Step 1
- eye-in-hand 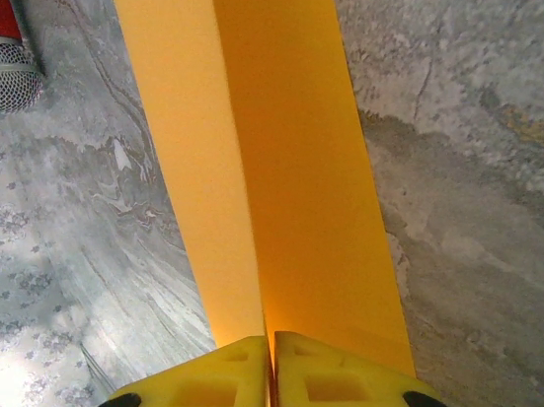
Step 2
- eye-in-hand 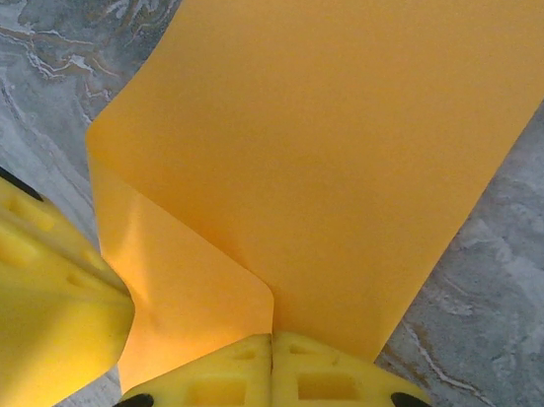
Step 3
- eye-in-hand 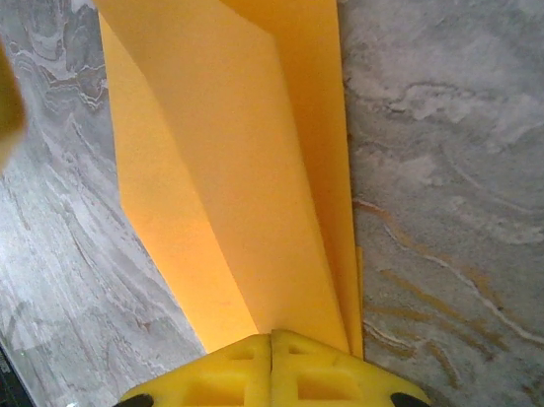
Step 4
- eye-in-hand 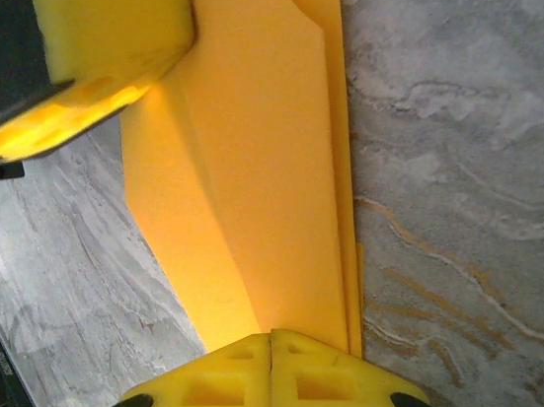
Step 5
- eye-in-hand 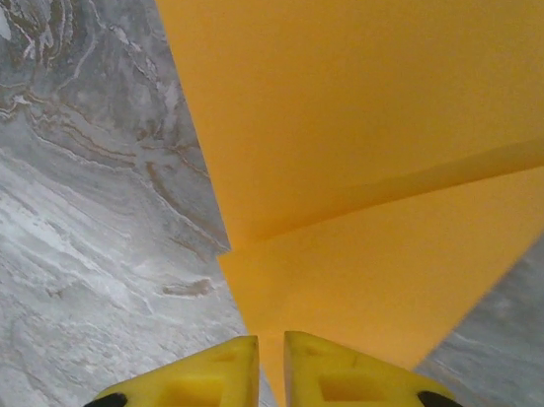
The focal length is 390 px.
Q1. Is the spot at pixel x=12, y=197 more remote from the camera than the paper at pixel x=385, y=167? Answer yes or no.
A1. yes

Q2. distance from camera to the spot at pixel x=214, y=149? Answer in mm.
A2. 132 millimetres

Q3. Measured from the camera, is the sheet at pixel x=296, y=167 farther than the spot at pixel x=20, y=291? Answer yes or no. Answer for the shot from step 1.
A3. no

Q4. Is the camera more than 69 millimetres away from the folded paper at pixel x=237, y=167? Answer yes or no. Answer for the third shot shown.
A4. yes

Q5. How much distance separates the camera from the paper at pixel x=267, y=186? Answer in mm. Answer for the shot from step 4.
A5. 87 millimetres

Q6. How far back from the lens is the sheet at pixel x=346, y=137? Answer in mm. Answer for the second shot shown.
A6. 94 millimetres

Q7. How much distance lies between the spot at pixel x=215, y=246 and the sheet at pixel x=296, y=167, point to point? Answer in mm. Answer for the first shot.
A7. 63 millimetres

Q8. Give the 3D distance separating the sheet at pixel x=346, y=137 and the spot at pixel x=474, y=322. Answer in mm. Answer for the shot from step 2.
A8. 50 millimetres

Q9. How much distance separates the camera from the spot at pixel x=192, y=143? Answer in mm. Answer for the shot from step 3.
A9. 101 millimetres

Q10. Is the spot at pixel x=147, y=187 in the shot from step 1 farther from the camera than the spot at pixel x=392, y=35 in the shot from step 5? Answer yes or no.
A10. yes

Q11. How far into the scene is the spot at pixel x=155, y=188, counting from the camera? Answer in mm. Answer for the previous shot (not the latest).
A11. 124 millimetres

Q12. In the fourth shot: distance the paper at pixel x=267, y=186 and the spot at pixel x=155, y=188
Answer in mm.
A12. 52 millimetres

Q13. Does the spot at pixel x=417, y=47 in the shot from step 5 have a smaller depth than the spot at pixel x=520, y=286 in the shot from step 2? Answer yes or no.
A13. no

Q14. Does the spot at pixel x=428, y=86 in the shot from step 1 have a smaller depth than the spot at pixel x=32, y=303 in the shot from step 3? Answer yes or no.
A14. yes

